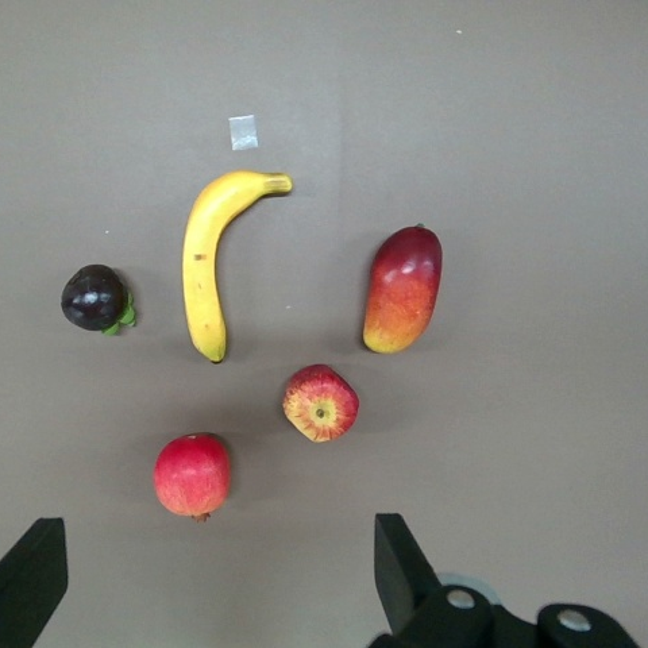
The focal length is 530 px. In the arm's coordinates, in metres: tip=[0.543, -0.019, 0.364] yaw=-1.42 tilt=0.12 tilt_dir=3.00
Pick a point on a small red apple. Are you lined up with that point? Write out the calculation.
Small red apple: at (320, 404)
Going straight down, the gripper lands at: (259, 317)
Error right in the picture ≈ 0.057 m
Error up in the picture ≈ -0.070 m
Picture right, in the arm's axes = (cos(yaw), sin(yaw)) = (cos(-1.42), sin(-1.42)) = (0.150, -0.989)
Picture up, in the arm's axes = (-sin(yaw), cos(yaw)) = (0.989, 0.150)
Move = error right · picture right + error up · picture up = 0.057 · (0.150, -0.989) + (-0.070) · (0.989, 0.150) = (-0.061, -0.067) m
New position = tip + move = (0.543, -0.019) + (-0.061, -0.067) = (0.482, -0.086) m
Distance to move = √((-0.061)² + (-0.067)²) = 0.091 m
Lined up (within 0.02 m)? 0.091 ≥ 0.02, so no
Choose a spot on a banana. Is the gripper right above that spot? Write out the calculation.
Banana: at (235, 189)
Going straight down, the gripper lands at: (259, 317)
Error right in the picture ≈ -0.018 m
Error up in the picture ≈ 0.123 m
Picture right, in the arm's axes = (cos(yaw), sin(yaw)) = (cos(-1.42), sin(-1.42)) = (0.150, -0.989)
Picture up, in the arm's axes = (-sin(yaw), cos(yaw)) = (0.989, 0.150)
Move = error right · picture right + error up · picture up = -0.018 · (0.150, -0.989) + 0.123 · (0.989, 0.150) = (0.119, 0.036) m
New position = tip + move = (0.543, -0.019) + (0.119, 0.036) = (0.662, 0.017) m
Distance to move = √(0.119² + 0.036²) = 0.124 m
Lined up (within 0.02 m)? 0.124 ≥ 0.02, so no
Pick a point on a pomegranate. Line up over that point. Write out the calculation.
Pomegranate: at (191, 471)
Going straight down, the gripper lands at: (259, 317)
Error right in the picture ≈ -0.064 m
Error up in the picture ≈ -0.135 m
Picture right, in the arm's axes = (cos(yaw), sin(yaw)) = (cos(-1.42), sin(-1.42)) = (0.150, -0.989)
Picture up, in the arm's axes = (-sin(yaw), cos(yaw)) = (0.989, 0.150)
Move = error right · picture right + error up · picture up = -0.064 · (0.150, -0.989) + (-0.135) · (0.989, 0.150) = (-0.143, 0.043) m
New position = tip + move = (0.543, -0.019) + (-0.143, 0.043) = (0.400, 0.024) m
Distance to move = √((-0.143)² + 0.043²) = 0.149 m
Lined up before the move (within 0.02 m)? 0.149 ≥ 0.02, so no
